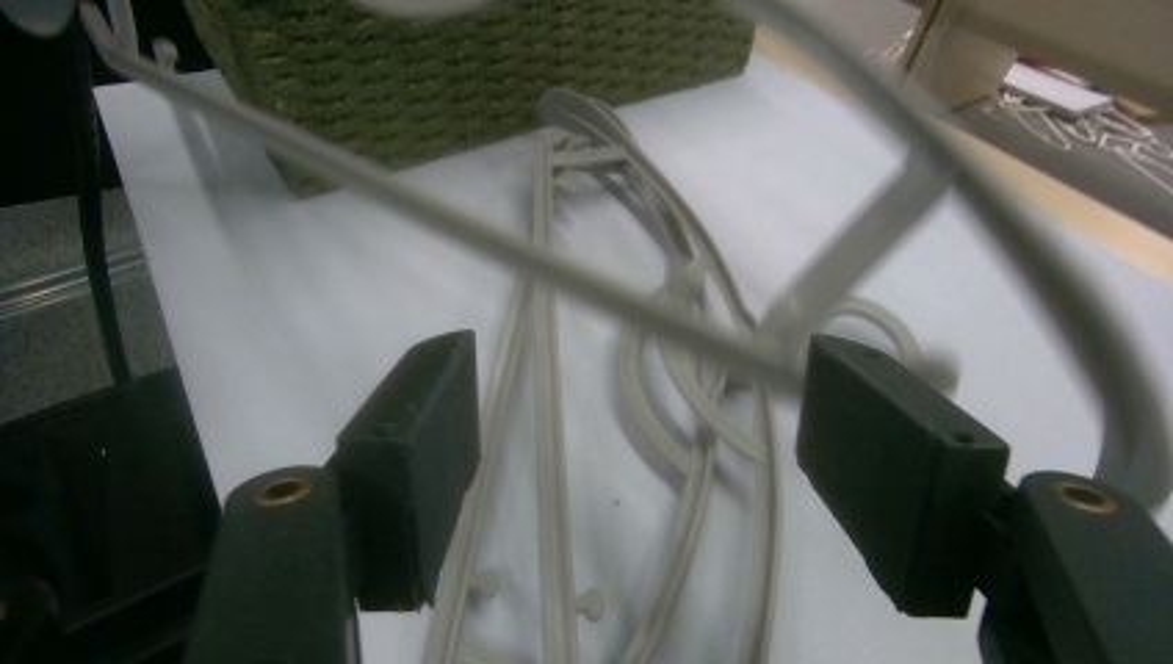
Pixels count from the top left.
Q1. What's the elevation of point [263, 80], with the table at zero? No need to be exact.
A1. 3 in

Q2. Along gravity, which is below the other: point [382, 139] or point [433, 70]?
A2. point [382, 139]

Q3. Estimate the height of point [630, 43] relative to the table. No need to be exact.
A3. 2 in

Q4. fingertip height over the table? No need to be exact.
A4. 6 in

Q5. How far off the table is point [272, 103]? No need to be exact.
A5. 2 in

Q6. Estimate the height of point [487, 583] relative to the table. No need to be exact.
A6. 0 in

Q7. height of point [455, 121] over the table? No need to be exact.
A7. 1 in

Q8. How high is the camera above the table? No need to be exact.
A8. 9 in

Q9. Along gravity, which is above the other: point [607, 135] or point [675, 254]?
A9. point [607, 135]

